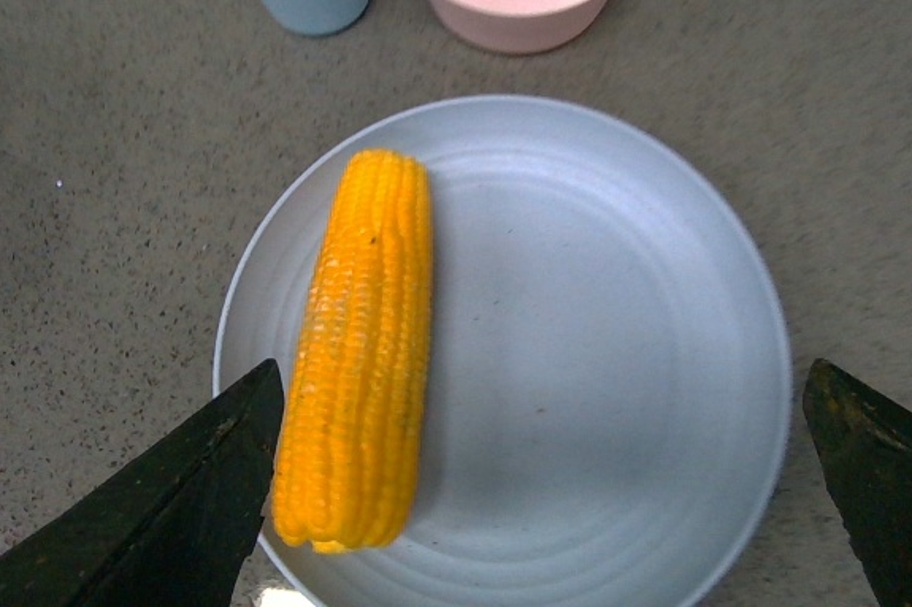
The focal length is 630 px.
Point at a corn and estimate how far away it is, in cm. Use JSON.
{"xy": [346, 460], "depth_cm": 20.8}
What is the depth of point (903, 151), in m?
0.30
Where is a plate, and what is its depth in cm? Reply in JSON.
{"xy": [611, 389], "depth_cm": 26.1}
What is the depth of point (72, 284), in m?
0.29
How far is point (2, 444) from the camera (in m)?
0.26
